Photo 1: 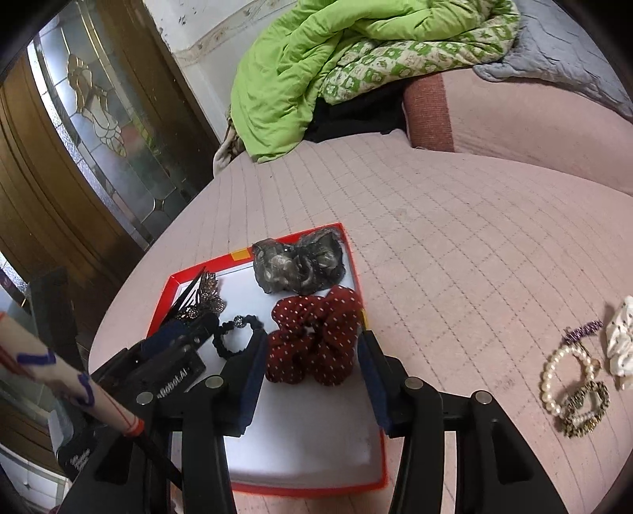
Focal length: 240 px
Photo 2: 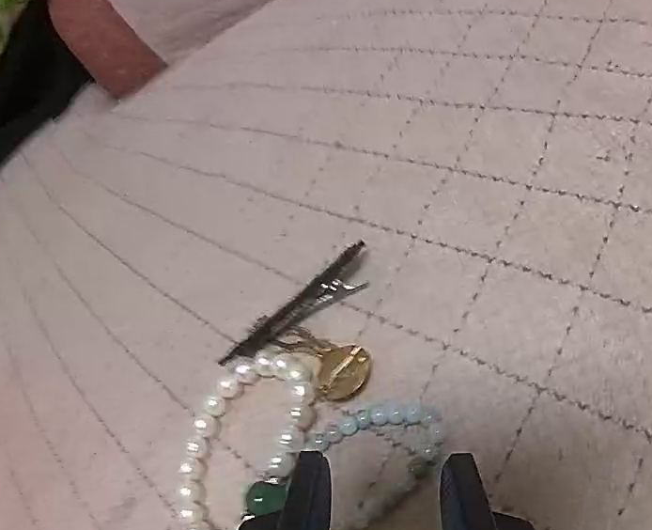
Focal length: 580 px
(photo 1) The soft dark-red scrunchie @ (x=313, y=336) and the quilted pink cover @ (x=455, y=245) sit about 19.0 centimeters from each other.
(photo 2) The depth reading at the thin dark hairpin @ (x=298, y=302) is 21.9 centimeters.
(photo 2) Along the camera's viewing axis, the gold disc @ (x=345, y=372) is 19.3 centimeters out.
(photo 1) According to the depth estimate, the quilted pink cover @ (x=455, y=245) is 24.1 centimeters from the camera.
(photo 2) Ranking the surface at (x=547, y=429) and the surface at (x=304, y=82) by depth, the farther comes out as the surface at (x=304, y=82).
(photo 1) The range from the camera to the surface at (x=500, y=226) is 23.4 centimeters.
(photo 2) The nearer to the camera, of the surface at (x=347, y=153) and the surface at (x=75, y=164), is the surface at (x=347, y=153).
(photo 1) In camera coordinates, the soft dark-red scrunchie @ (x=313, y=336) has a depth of 18.2 centimeters.
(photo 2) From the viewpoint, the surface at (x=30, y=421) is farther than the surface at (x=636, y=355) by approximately 15.9 centimeters.
